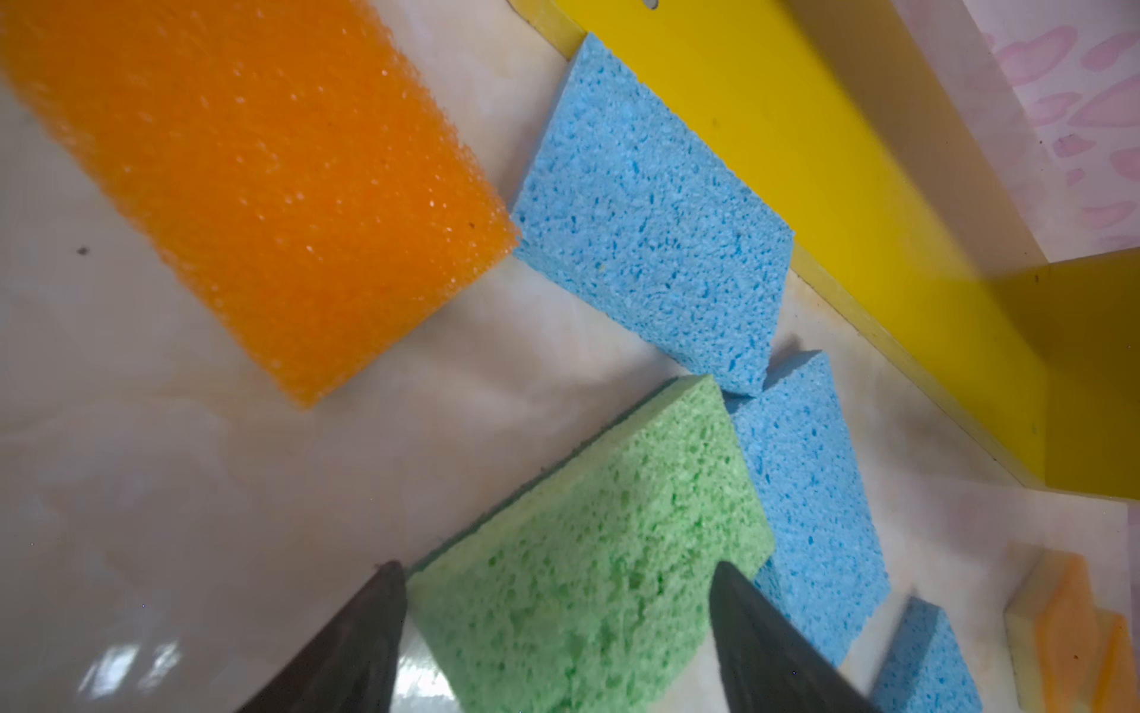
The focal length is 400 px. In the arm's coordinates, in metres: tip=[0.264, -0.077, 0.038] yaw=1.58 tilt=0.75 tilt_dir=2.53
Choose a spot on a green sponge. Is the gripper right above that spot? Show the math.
Green sponge: pixel (560, 607)
Where the gripper would land: (531, 570)
Error right in the picture ≈ 0.009 m
Error up in the picture ≈ -0.010 m
Picture right, in the arm's axes = (cos(yaw), sin(yaw)) = (cos(1.58), sin(1.58)) = (-0.009, 1.000)
Picture up, in the arm's axes = (-sin(yaw), cos(yaw)) = (-1.000, -0.009)
Move = error right * picture right + error up * picture up = 0.009 * (-0.009, 1.000) + (-0.010) * (-1.000, -0.009) = (0.010, 0.009) m
New position = tip + move = (0.264, -0.077) + (0.010, 0.009) = (0.274, -0.068) m
Distance to move = sqrt(0.010^2 + 0.009^2) = 0.013 m
Lined up (within 0.02 m)? 0.013 < 0.02, so yes
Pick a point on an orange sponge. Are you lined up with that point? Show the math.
Orange sponge: pixel (251, 120)
Where the gripper would land: (531, 570)
Error right in the picture ≈ -0.066 m
Error up in the picture ≈ 0.098 m
Picture right, in the arm's axes = (cos(yaw), sin(yaw)) = (cos(1.58), sin(1.58)) = (-0.009, 1.000)
Picture up, in the arm's axes = (-sin(yaw), cos(yaw)) = (-1.000, -0.009)
Move = error right * picture right + error up * picture up = -0.066 * (-0.009, 1.000) + 0.098 * (-1.000, -0.009) = (-0.097, -0.067) m
New position = tip + move = (0.264, -0.077) + (-0.097, -0.067) = (0.167, -0.144) m
Distance to move = sqrt((-0.097)^2 + (-0.067)^2) = 0.118 m
Lined up (within 0.02 m)? 0.118 >= 0.02, so no
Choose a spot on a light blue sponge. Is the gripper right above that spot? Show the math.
Light blue sponge: pixel (825, 583)
Where the gripper would land: (531, 570)
Error right in the picture ≈ 0.147 m
Error up in the picture ≈ -0.033 m
Picture right, in the arm's axes = (cos(yaw), sin(yaw)) = (cos(1.58), sin(1.58)) = (-0.009, 1.000)
Picture up, in the arm's axes = (-sin(yaw), cos(yaw)) = (-1.000, -0.009)
Move = error right * picture right + error up * picture up = 0.147 * (-0.009, 1.000) + (-0.033) * (-1.000, -0.009) = (0.032, 0.147) m
New position = tip + move = (0.264, -0.077) + (0.032, 0.147) = (0.296, 0.070) m
Distance to move = sqrt(0.032^2 + 0.147^2) = 0.150 m
Lined up (within 0.02 m)? 0.150 >= 0.02, so no
